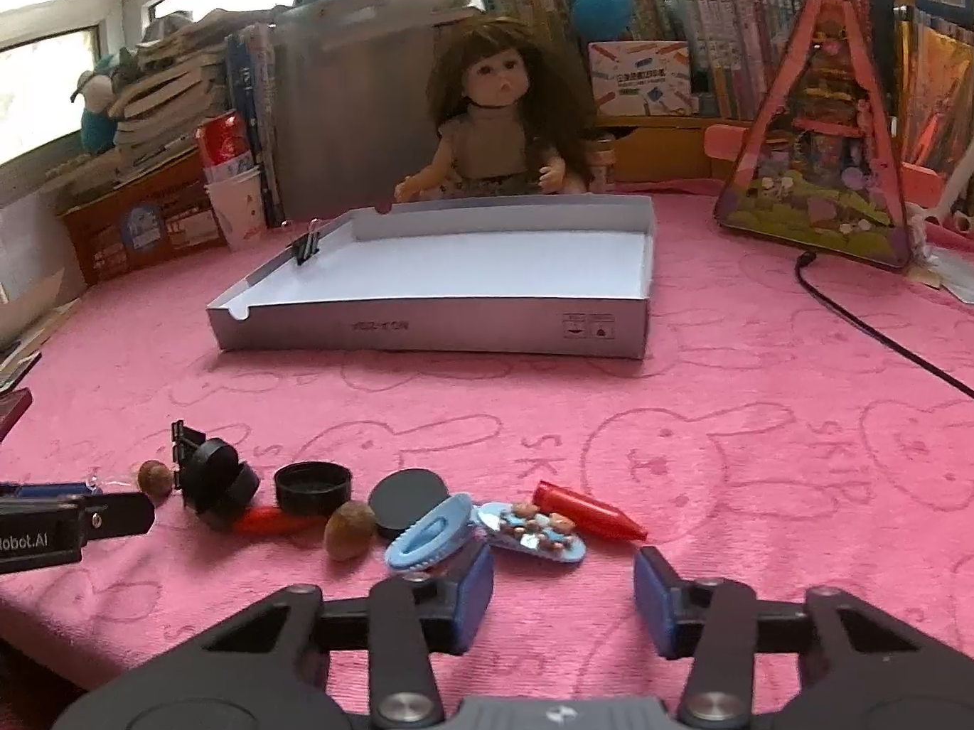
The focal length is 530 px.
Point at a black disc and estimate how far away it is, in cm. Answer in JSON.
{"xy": [404, 495], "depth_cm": 20.3}
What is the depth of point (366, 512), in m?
0.185
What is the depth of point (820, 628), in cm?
7.4
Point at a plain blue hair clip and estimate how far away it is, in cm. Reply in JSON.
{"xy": [444, 531], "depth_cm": 18.2}
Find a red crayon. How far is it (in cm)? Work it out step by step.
Position in the image: (586, 512)
Endpoints: (534, 491), (646, 537)
Size in pixels = sqrt((646 - 534)**2 + (537 - 491)**2) = 121 px
Physical size ~ 4.5 cm
Distance from the camera = focal length * physical size / size in pixels = 530 * 4.5 / 121 = 19.7 cm
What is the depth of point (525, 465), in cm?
22.4
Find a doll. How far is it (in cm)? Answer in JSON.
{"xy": [511, 114], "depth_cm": 48.5}
